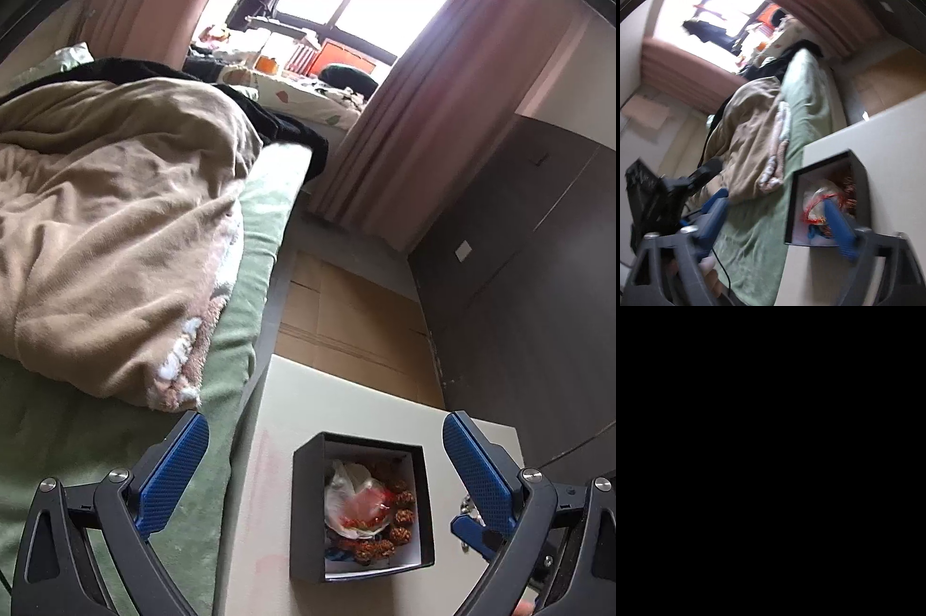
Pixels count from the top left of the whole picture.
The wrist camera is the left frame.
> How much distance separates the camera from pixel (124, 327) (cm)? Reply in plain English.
The range from the camera to pixel (124, 327) is 19.8 cm.
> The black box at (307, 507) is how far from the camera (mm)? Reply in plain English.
Relative to the camera, the black box at (307, 507) sits at a depth of 175 mm.
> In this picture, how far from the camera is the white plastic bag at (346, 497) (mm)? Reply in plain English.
The distance from the camera to the white plastic bag at (346, 497) is 195 mm.
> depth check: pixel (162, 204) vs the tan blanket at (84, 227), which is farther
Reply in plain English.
Of pixel (162, 204) and the tan blanket at (84, 227), the more remote from the camera is pixel (162, 204).
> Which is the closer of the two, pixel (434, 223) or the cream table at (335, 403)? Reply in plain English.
Checking pixel (434, 223) against the cream table at (335, 403), the one with less depth is the cream table at (335, 403).
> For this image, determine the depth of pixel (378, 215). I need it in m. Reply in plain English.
The range from the camera to pixel (378, 215) is 1.496 m.
